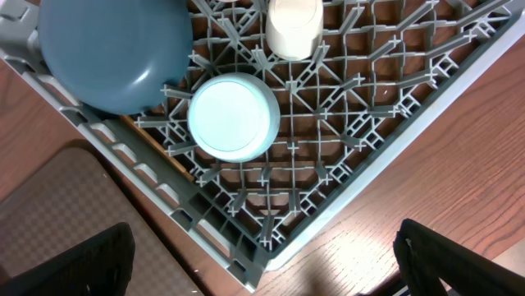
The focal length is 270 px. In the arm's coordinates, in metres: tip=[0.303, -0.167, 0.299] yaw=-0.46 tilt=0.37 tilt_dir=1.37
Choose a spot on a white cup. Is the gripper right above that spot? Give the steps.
White cup: pixel (234, 114)
Where the gripper would land: (281, 156)
Offset right in the image ≈ -0.053 m
Offset up in the image ≈ 0.057 m
Image right, in the arm's axes = (cos(yaw), sin(yaw)) = (cos(-0.46), sin(-0.46)) = (0.896, -0.444)
Image up, in the arm's axes = (-sin(yaw), cos(yaw)) = (0.444, 0.896)
Move = offset right × image right + offset up × image up = -0.053 × (0.896, -0.444) + 0.057 × (0.444, 0.896) = (-0.022, 0.075) m
New position = tip + move = (0.303, -0.167) + (-0.022, 0.075) = (0.281, -0.092) m
Distance to move = √((-0.022)² + 0.075²) = 0.078 m
Lined up (within 0.02 m)? 0.078 ≥ 0.02, so no
